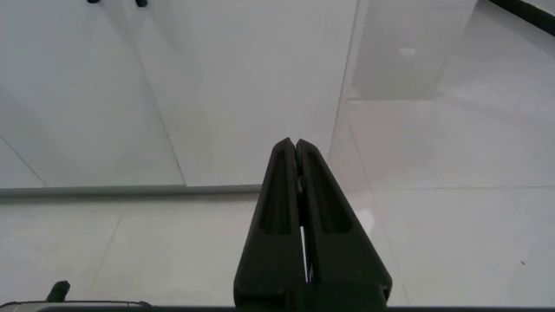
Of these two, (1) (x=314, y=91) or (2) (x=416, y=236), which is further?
(2) (x=416, y=236)

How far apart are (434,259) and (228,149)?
2.001 ft

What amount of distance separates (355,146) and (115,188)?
81.3 cm

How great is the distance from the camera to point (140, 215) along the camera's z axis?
32.58 inches

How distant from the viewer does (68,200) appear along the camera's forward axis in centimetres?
86.8

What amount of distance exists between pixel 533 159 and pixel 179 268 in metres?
1.229

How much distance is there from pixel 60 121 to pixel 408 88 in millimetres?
1255

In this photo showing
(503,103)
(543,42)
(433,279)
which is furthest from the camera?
(543,42)

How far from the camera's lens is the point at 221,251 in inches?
29.54

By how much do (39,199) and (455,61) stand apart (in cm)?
188.3

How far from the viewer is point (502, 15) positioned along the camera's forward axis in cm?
189.2

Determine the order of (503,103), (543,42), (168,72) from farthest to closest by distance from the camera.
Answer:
(543,42) → (503,103) → (168,72)

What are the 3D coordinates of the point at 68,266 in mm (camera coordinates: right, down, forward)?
(-543, 289, 730)

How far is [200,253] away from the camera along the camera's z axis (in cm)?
74.8

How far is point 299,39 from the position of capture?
0.494 meters

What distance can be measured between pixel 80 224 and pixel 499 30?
7.713ft

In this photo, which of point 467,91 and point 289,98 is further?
point 467,91

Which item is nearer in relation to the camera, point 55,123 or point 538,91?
point 55,123

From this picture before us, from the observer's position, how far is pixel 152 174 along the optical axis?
754mm

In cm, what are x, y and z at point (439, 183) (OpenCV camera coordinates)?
(53.2, 9.0, 91.8)

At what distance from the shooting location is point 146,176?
756 millimetres

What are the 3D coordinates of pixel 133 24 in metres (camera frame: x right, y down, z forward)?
(-0.239, -0.219, 0.467)

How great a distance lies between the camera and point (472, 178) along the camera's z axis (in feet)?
3.058
